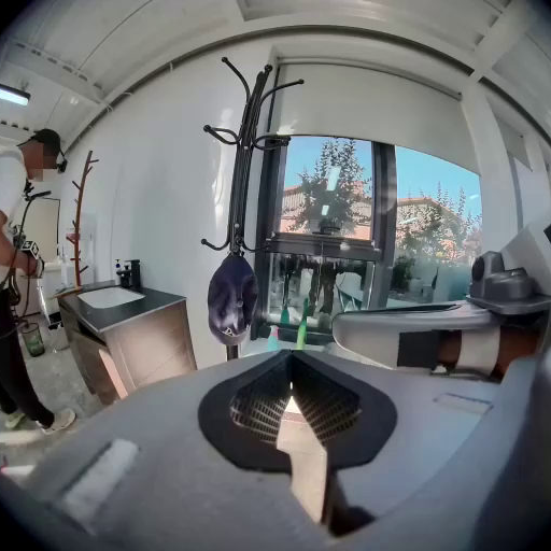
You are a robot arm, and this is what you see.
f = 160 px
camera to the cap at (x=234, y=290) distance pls About 33.7 centimetres
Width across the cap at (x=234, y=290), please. About 12.3 centimetres
